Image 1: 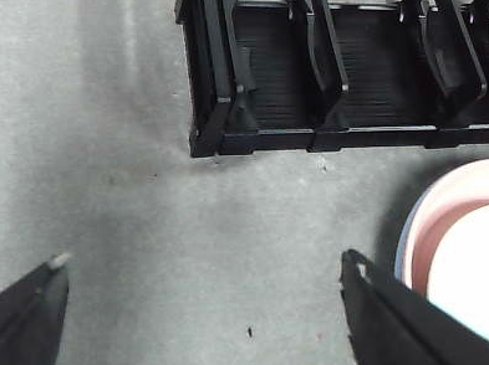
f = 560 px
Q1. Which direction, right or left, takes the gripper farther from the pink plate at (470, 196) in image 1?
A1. left

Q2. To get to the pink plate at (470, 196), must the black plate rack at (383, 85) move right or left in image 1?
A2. right

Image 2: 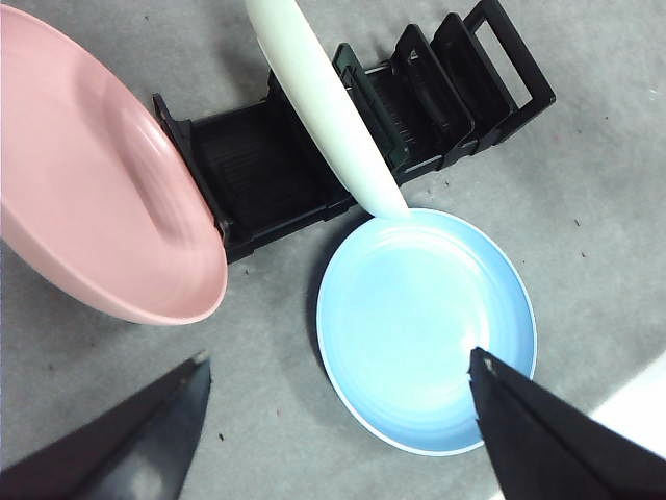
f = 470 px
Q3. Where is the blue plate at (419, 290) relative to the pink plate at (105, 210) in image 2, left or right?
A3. right

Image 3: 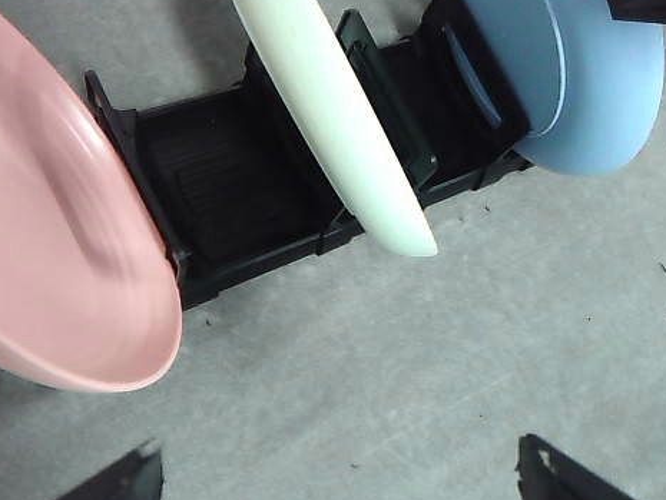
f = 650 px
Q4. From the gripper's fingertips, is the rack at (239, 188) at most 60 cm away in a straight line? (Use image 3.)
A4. yes

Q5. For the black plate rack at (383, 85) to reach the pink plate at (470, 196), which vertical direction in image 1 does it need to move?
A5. down

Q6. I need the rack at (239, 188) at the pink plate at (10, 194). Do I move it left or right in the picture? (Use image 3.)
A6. left

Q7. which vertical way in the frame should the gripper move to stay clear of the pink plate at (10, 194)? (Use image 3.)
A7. down

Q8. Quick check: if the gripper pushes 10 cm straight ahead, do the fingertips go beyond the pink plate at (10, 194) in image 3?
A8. no

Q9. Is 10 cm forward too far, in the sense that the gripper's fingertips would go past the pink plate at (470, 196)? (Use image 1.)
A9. no

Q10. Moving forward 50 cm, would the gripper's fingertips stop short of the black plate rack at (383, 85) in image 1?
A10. no

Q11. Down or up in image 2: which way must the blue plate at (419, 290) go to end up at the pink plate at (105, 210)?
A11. up

